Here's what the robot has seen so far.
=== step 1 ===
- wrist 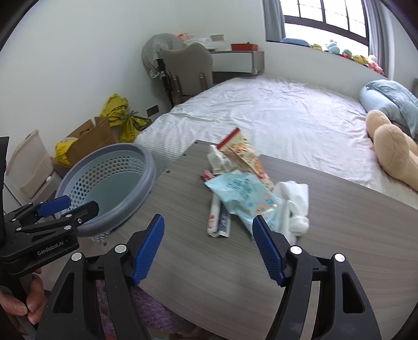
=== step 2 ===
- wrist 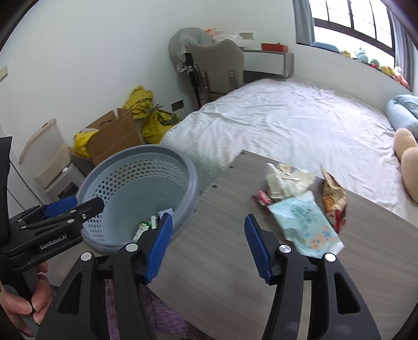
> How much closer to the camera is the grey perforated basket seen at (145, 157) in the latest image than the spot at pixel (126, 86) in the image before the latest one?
86 cm.
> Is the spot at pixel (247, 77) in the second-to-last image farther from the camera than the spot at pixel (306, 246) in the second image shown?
Yes.
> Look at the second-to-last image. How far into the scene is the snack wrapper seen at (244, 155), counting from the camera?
22 cm.
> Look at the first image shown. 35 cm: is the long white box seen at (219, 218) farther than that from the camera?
No.
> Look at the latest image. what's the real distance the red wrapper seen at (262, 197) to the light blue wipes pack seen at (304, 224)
8 cm.
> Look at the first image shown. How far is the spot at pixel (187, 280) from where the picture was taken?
16 cm.
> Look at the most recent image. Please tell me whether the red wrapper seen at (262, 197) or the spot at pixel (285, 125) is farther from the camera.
The spot at pixel (285, 125).
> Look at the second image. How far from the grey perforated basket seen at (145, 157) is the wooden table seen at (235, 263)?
31 cm.
